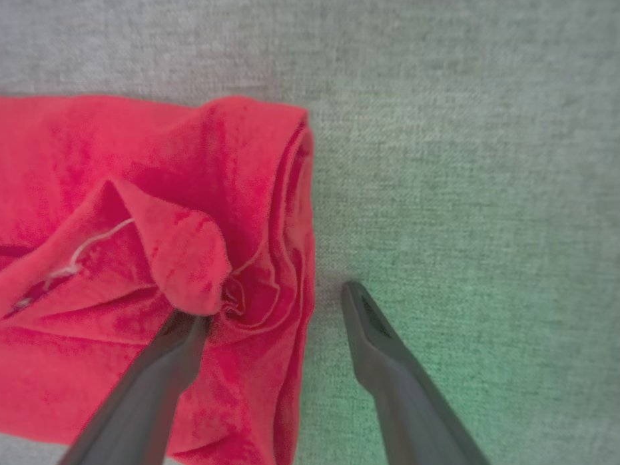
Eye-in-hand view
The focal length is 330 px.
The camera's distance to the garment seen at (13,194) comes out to 0.09 m.
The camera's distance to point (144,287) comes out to 0.09 m.
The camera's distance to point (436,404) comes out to 0.07 m.
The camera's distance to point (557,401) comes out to 0.09 m.
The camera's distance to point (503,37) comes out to 0.08 m.
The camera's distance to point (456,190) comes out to 0.09 m.
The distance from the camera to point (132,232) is 0.09 m.
